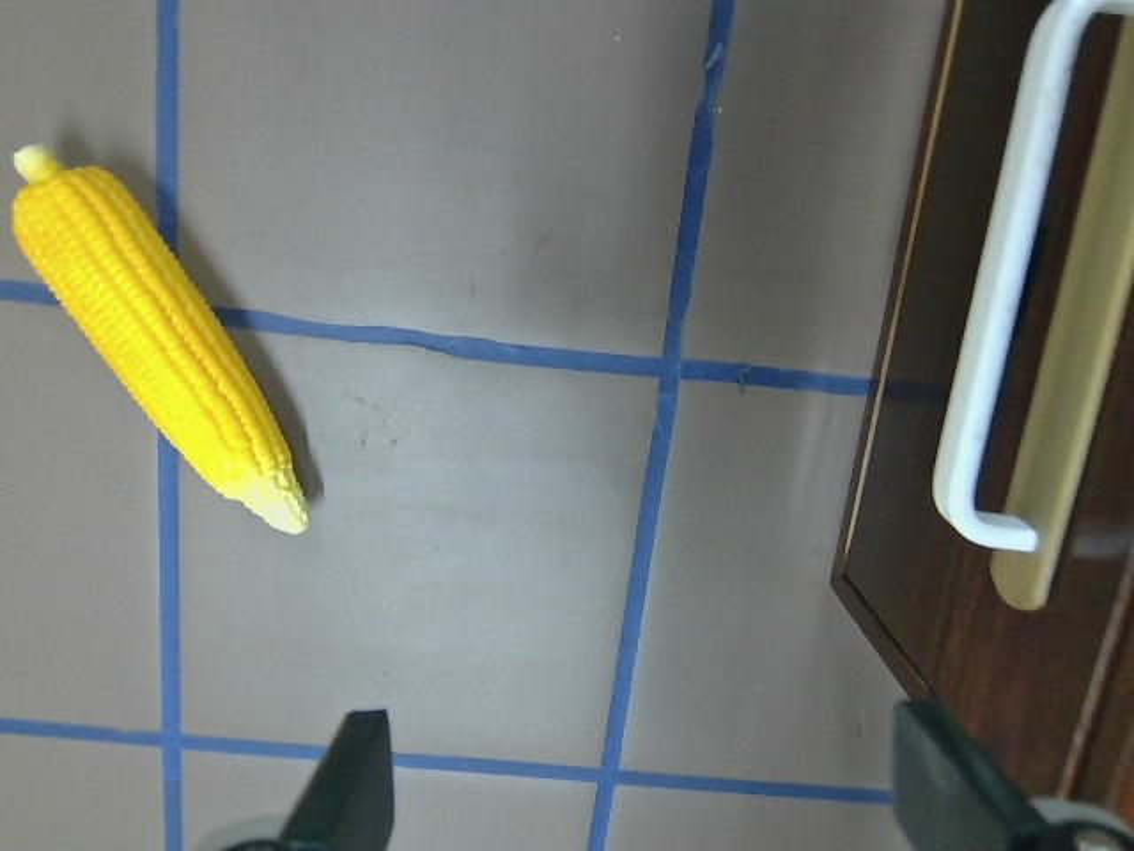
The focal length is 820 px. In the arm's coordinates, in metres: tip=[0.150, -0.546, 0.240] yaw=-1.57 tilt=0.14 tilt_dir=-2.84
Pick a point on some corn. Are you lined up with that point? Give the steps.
Corn: pixel (84, 234)
Going straight down, the gripper lands at: (577, 417)
Gap right in the image ≈ -0.202 m
Gap up in the image ≈ 0.094 m
Image right, in the arm's axes = (cos(yaw), sin(yaw)) = (cos(-1.57), sin(-1.57)) = (0.001, -1.000)
Image up, in the arm's axes = (-sin(yaw), cos(yaw)) = (1.000, 0.001)
Move = gap right × image right + gap up × image up = -0.202 × (0.001, -1.000) + 0.094 × (1.000, 0.001) = (0.094, 0.202) m
New position = tip + move = (0.150, -0.546) + (0.094, 0.202) = (0.244, -0.344) m
Distance to move = √(0.094² + 0.202²) = 0.223 m
Lined up (within 0.02 m)? 0.223 ≥ 0.02, so no
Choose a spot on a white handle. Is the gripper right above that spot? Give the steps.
White handle: pixel (1040, 98)
Going straight down, the gripper lands at: (577, 417)
Gap right in the image ≈ 0.127 m
Gap up in the image ≈ 0.126 m
Image right, in the arm's axes = (cos(yaw), sin(yaw)) = (cos(-1.57), sin(-1.57)) = (0.001, -1.000)
Image up, in the arm's axes = (-sin(yaw), cos(yaw)) = (1.000, 0.001)
Move = gap right × image right + gap up × image up = 0.127 × (0.001, -1.000) + 0.126 × (1.000, 0.001) = (0.126, -0.127) m
New position = tip + move = (0.150, -0.546) + (0.126, -0.127) = (0.276, -0.673) m
Distance to move = √(0.126² + (-0.127)²) = 0.179 m
Lined up (within 0.02 m)? 0.179 ≥ 0.02, so no
